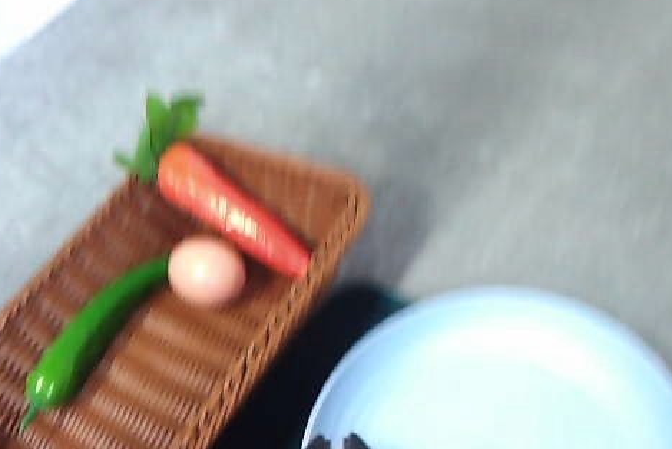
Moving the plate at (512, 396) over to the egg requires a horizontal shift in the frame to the left.
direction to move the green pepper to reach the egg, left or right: right
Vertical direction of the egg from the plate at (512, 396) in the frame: up
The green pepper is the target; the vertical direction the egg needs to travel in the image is down.
